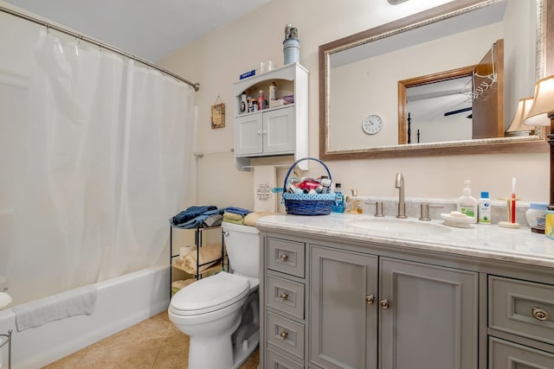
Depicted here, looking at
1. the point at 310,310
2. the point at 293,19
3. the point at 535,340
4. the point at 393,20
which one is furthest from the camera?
the point at 293,19

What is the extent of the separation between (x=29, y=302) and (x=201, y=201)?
1.28 meters

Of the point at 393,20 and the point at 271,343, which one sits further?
the point at 393,20

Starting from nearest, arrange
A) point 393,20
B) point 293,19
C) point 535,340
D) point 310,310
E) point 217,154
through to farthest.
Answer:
point 535,340 < point 310,310 < point 393,20 < point 293,19 < point 217,154

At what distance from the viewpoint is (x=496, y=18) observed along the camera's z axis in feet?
3.57

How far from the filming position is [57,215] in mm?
1458

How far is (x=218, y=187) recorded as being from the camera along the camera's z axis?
219cm

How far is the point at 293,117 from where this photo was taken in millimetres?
1544

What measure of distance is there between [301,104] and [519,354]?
144 centimetres

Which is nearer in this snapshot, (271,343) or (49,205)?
(271,343)

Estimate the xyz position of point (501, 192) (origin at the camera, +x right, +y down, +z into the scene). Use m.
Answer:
(1.02, 0.04, 1.08)

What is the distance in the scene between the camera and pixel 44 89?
4.65ft

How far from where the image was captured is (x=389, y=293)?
0.81 metres

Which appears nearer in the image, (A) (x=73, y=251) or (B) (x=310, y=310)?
(B) (x=310, y=310)

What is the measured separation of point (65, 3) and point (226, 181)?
179 cm

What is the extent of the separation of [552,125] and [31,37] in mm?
2568

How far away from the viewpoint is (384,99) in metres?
1.35

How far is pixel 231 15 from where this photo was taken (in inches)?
79.0

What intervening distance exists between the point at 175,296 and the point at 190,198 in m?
1.16

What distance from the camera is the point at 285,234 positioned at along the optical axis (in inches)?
41.8

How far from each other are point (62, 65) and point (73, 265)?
4.16 ft

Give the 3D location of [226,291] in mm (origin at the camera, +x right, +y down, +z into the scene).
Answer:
(-275, 584, 1299)

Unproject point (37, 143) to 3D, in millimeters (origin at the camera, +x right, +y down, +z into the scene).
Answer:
(-1397, -237, 1395)
